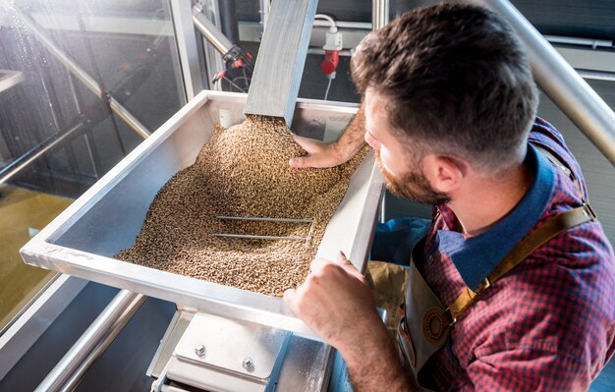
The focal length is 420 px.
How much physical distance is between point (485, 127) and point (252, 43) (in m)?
1.66

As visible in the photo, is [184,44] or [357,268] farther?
[184,44]

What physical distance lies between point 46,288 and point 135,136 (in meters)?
0.78

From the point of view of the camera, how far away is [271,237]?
3.38 feet

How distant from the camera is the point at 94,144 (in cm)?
167

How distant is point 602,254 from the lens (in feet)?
2.18

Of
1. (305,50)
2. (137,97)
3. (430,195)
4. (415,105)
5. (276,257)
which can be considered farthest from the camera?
(137,97)

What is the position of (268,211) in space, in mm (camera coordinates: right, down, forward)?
(-102, 41, 1110)

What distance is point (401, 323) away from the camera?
3.60 ft

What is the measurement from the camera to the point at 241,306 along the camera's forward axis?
691 millimetres

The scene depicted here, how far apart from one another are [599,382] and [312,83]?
1.67 metres

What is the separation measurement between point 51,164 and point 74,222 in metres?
0.71

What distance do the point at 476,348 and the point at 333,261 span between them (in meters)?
0.28

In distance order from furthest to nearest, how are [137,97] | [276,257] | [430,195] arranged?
1. [137,97]
2. [276,257]
3. [430,195]

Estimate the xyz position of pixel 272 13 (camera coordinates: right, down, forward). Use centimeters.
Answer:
(-10, -53, 122)

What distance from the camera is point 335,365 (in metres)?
1.06

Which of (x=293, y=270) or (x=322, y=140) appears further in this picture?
(x=322, y=140)

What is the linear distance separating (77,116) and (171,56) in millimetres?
384

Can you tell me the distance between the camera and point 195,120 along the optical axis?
1.24m

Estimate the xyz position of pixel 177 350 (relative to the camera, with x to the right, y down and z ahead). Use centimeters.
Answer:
(-25, 30, 82)

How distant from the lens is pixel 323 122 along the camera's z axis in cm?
125

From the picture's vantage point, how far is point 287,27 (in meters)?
1.20

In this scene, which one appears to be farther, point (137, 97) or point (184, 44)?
point (137, 97)
